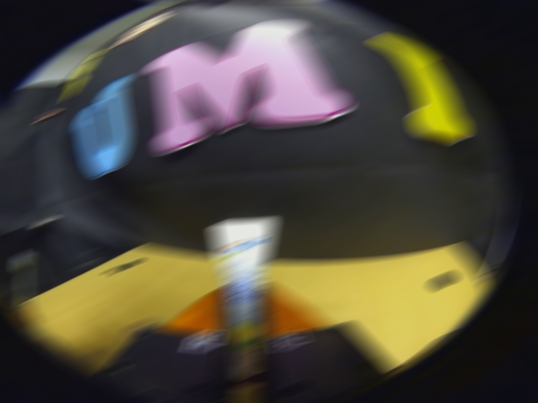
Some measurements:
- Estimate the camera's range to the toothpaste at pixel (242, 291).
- I'd estimate 0.116 m.
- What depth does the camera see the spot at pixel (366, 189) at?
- About 0.303 m from the camera.
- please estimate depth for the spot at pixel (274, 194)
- Around 0.342 m.
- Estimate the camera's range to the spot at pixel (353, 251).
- The camera is 0.373 m from the spot at pixel (353, 251).
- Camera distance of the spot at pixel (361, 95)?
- 0.232 m, roughly.
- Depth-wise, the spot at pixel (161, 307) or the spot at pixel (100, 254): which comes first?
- Looks like the spot at pixel (161, 307).
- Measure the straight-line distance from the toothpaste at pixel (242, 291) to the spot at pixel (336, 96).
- I get 0.334 m.
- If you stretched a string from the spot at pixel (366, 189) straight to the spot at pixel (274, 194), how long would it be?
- About 0.179 m apart.
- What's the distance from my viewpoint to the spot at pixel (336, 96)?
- 0.242 m, roughly.
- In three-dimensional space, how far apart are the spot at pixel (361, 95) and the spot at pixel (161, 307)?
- Around 0.610 m.
